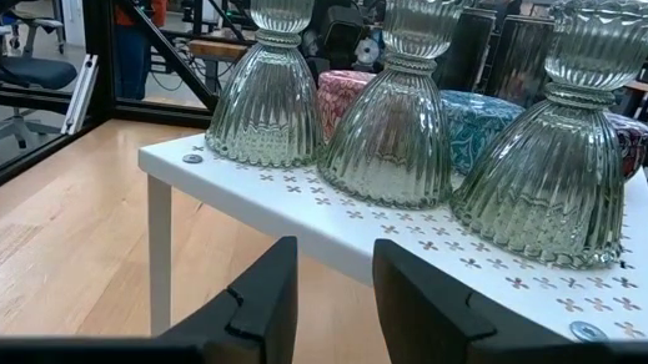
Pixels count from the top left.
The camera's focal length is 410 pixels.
> So how far away from us is the spot at pixel (594, 323) in this picture in inches?
Around 4.9in.
> What's the depth of the spot at pixel (241, 200) in this frame in inches?
Around 6.4in.
> Can you tell how far the spot at pixel (510, 211) is from the camera in inches?
Around 6.1in.
> Please estimate how far the spot at pixel (241, 200) lies from the spot at pixel (594, 323). (in inches)
Around 5.0in.
> which of the spot at pixel (634, 8) and the spot at pixel (392, 80) does the camera see from farther away
The spot at pixel (392, 80).
